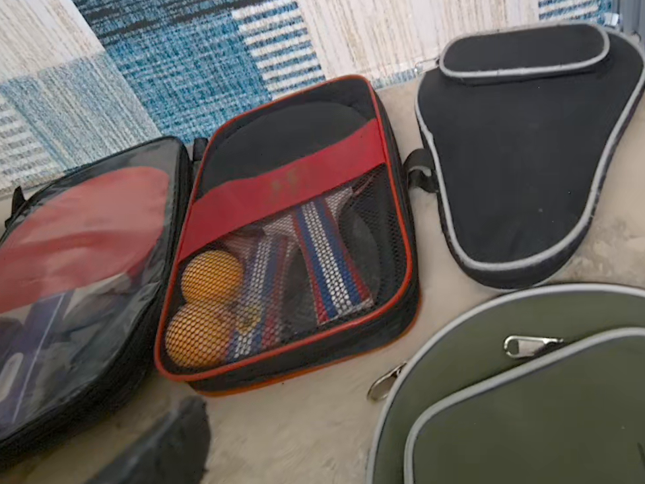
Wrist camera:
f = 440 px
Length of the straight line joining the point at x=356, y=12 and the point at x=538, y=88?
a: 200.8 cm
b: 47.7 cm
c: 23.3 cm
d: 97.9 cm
c: 23.3 cm
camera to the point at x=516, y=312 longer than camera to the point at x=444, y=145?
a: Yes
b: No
b: No
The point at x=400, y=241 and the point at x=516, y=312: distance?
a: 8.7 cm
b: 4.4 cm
a: 8.7 cm
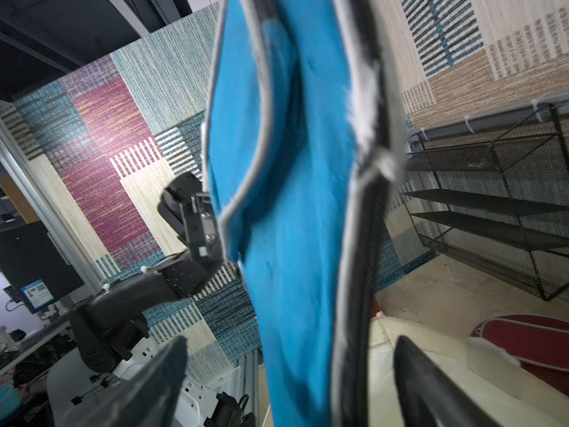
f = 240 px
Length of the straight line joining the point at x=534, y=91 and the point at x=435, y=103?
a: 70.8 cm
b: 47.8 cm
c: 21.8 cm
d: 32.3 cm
c: 21.8 cm
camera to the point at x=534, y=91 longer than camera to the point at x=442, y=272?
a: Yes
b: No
b: No
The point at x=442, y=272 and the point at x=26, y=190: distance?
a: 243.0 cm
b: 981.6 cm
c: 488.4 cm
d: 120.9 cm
d: 120.9 cm
